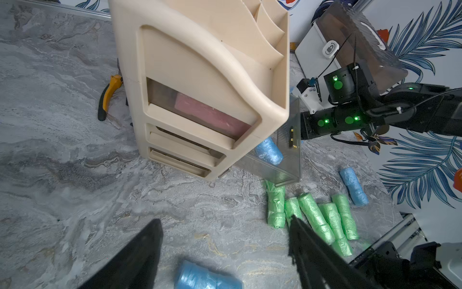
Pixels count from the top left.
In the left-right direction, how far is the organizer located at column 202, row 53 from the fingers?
left by 1.7 cm
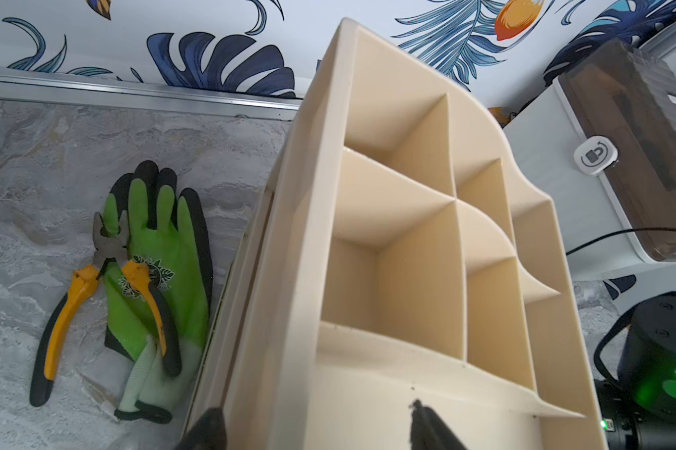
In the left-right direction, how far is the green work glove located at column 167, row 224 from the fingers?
left by 15.6 cm
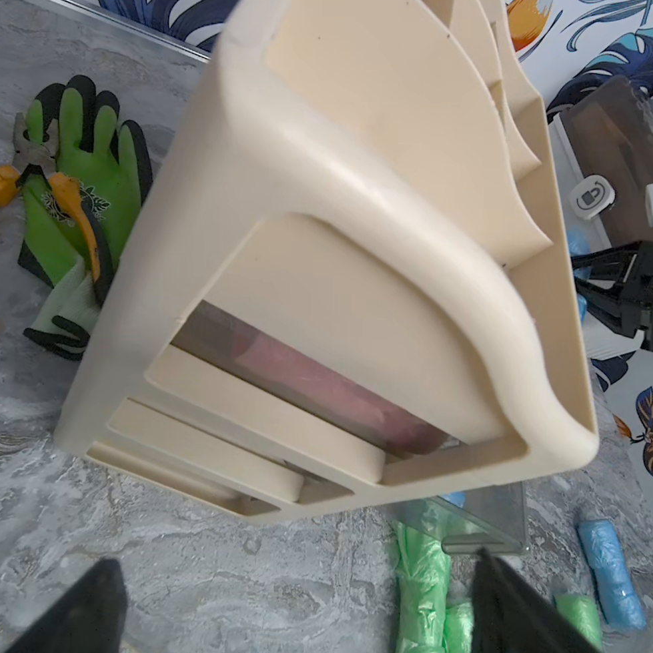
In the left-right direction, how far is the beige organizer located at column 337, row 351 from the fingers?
right by 1.0 cm
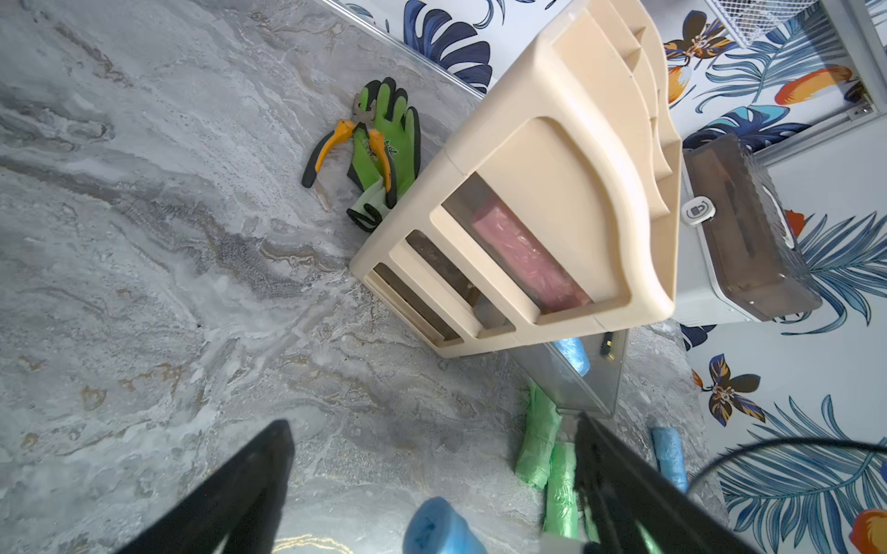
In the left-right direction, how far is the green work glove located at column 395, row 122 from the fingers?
left by 5.8 cm
